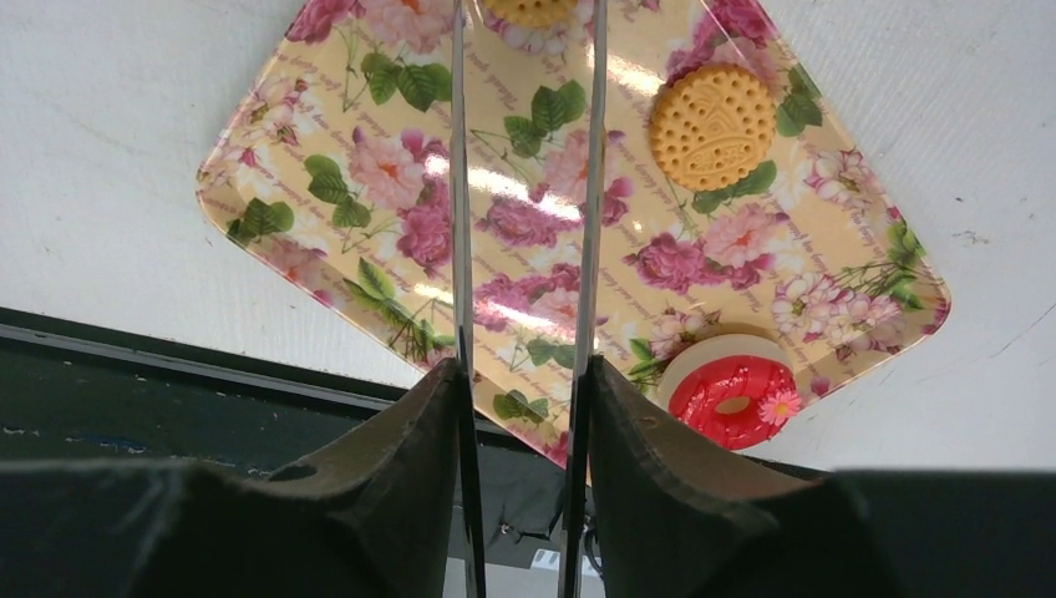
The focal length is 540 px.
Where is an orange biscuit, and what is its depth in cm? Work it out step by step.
Location: (712, 125)
Opposite edges: (685, 73), (741, 180)
Span in pixels = √((741 - 685)² + (180 - 73)²) = 121 px
Physical span ≈ 4.9 cm
Depth = focal length · physical span / span in pixels = 540 · 4.9 / 121 = 21.9 cm
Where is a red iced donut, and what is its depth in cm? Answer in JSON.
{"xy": [736, 401], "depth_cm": 26.4}
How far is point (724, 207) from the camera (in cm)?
23.8
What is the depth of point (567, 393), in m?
0.303
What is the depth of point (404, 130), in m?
0.221
